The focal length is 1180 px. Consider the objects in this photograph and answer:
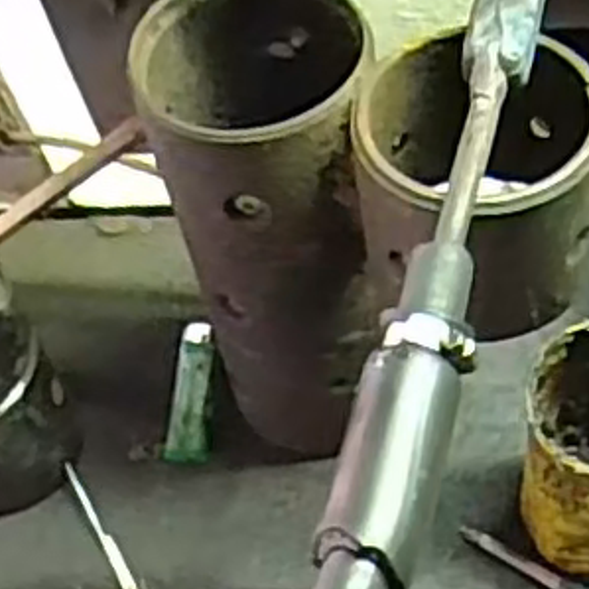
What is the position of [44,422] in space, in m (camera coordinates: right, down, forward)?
(-0.118, 0.061, 0.571)

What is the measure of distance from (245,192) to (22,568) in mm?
260

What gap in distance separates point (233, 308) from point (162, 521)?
0.138 meters

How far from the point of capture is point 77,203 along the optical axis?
70.4 cm

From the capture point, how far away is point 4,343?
0.526m

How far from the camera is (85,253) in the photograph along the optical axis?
2.302 feet

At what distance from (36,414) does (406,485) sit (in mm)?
289

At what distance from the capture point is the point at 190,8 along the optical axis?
468 mm

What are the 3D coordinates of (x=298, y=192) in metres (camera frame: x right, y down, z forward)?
(0.002, -0.037, 0.441)

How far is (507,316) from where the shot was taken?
0.425 metres

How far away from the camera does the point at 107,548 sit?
58.4 centimetres

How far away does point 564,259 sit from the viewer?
413mm

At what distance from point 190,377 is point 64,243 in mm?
127

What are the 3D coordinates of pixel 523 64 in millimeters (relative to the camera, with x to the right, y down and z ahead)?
(77, -77, 398)

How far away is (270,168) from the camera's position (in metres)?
0.427

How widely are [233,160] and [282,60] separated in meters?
0.083

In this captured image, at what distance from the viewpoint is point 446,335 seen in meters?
0.340
